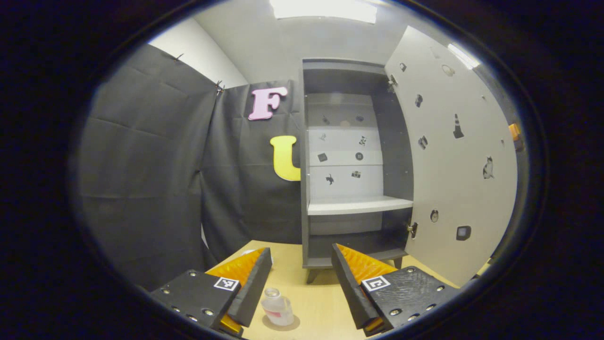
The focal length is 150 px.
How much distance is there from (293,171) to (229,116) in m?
0.71

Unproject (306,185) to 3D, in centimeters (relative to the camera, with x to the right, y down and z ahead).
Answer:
(1.5, 4.5, 42.4)

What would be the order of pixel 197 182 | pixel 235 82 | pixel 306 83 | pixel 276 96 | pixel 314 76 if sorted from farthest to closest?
pixel 235 82
pixel 276 96
pixel 197 182
pixel 306 83
pixel 314 76

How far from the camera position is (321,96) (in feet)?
2.51

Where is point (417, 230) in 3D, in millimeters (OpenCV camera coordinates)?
(359, 204, 329)

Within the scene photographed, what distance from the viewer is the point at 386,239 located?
20.08 inches

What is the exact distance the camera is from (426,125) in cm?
30.1

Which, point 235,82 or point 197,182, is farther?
point 235,82

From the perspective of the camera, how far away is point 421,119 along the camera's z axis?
0.32 meters

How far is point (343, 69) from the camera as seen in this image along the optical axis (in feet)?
1.52

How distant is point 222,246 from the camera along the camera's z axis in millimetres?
912

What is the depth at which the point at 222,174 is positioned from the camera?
0.95 m

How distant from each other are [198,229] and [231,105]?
1098mm

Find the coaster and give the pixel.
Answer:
(295, 324)

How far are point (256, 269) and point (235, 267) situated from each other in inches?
0.70

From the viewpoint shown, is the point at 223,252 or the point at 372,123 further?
the point at 223,252

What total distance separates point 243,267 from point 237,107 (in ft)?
4.03

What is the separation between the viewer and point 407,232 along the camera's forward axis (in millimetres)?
400
